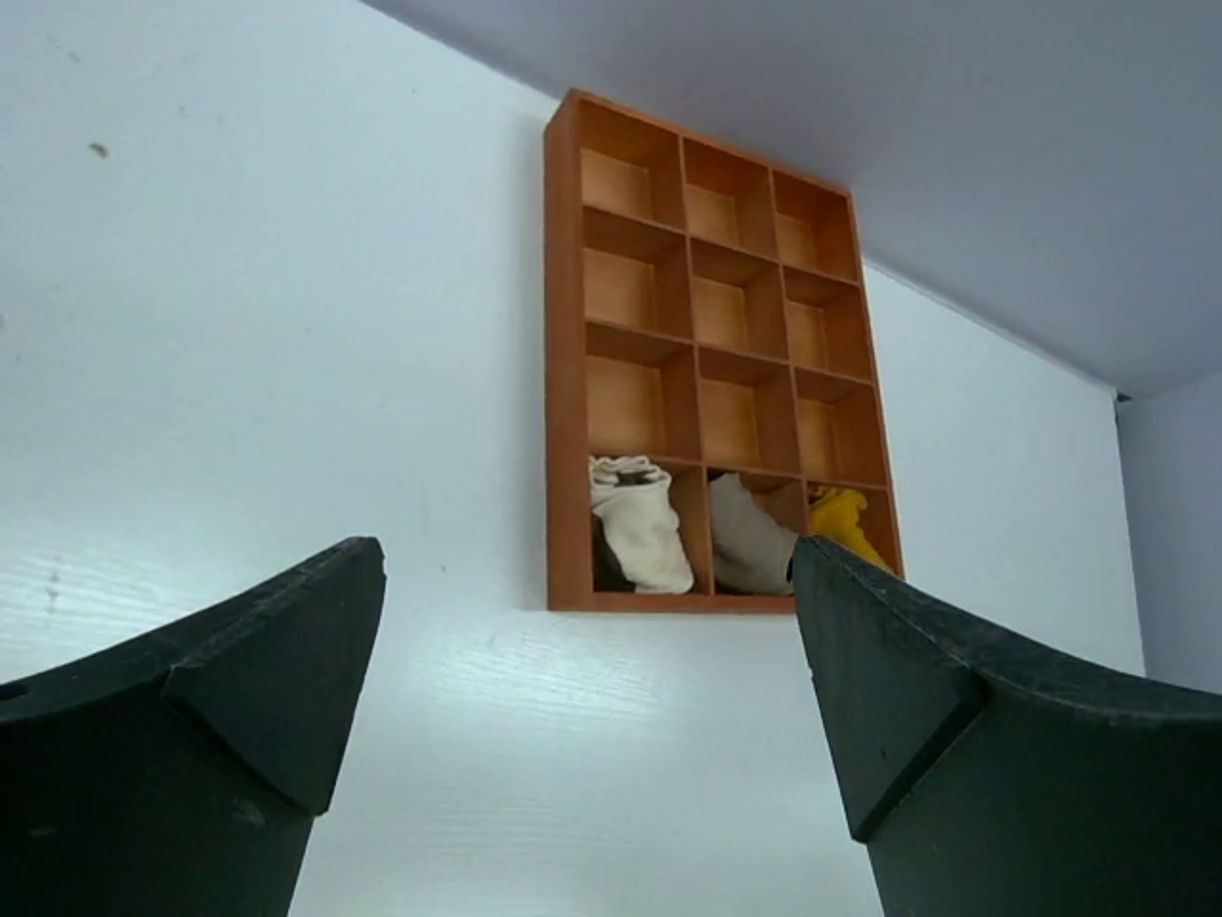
Let me know the length of the bundled cream fabric sock at (x=631, y=488). Roughly 3.1 inches
How far from the camera would you say the bundled cream fabric sock at (x=631, y=488) is? Roughly 16.6 inches
